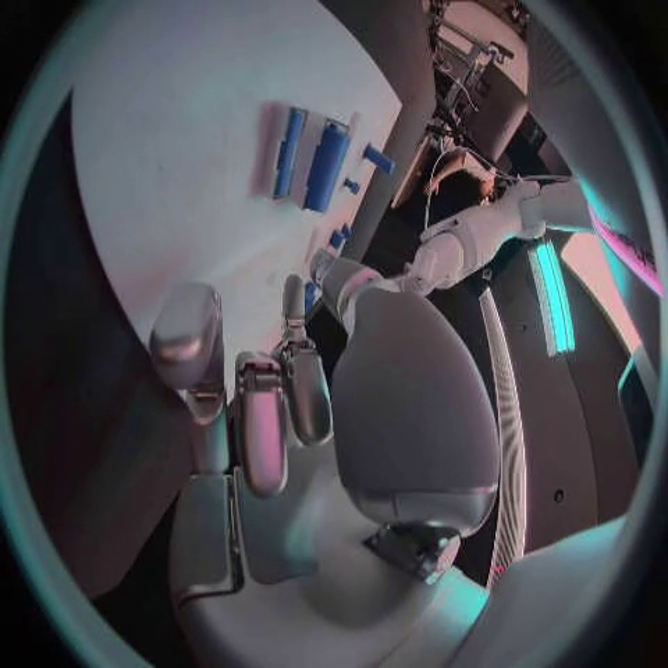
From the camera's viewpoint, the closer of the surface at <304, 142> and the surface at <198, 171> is the surface at <198, 171>.
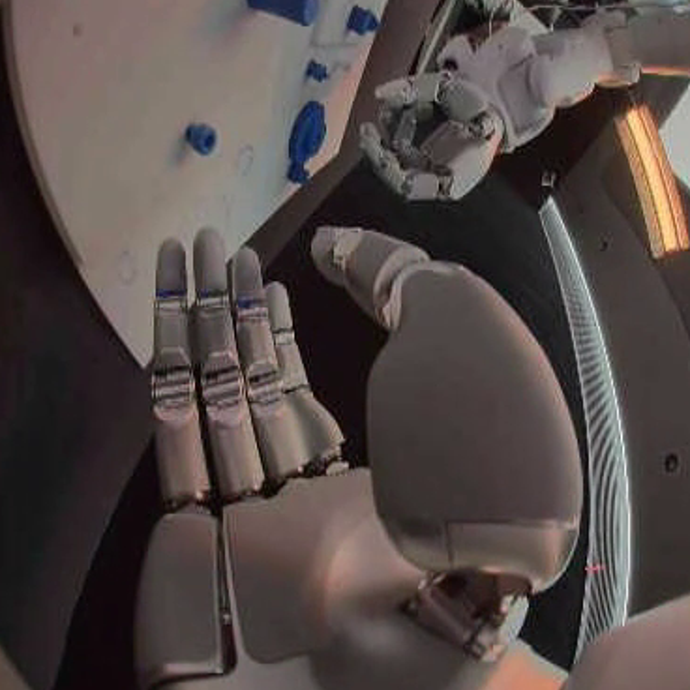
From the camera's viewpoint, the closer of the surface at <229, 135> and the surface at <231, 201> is the surface at <229, 135>.
